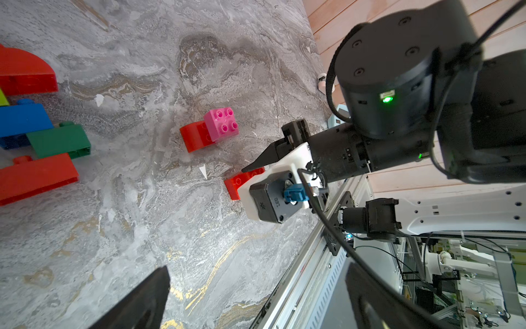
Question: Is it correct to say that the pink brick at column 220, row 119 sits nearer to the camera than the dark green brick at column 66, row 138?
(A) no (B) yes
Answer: (A) no

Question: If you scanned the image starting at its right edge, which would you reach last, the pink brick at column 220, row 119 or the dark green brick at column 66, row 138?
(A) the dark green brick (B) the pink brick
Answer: (A) the dark green brick

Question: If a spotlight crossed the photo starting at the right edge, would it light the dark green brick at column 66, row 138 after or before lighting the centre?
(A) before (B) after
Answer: (B) after

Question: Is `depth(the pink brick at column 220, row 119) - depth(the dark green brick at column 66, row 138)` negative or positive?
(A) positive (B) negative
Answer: (A) positive

